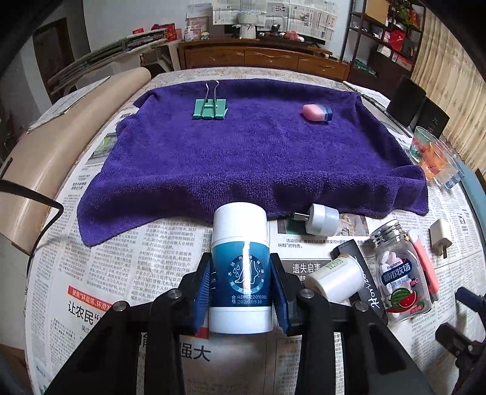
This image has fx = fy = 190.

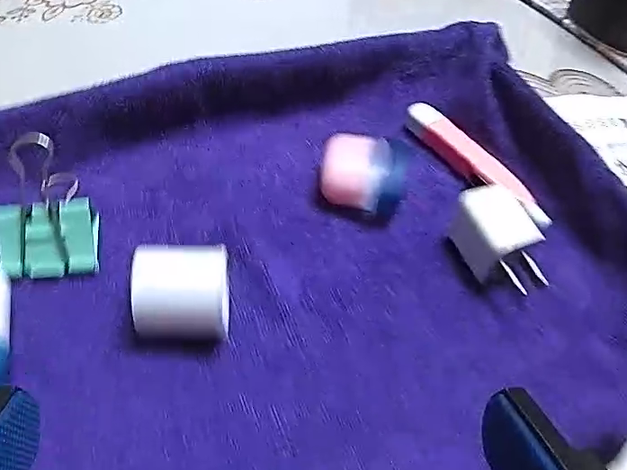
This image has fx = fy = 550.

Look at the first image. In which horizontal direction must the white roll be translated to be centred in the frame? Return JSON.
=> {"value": "left"}
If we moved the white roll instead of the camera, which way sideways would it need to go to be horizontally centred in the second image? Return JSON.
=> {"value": "right"}
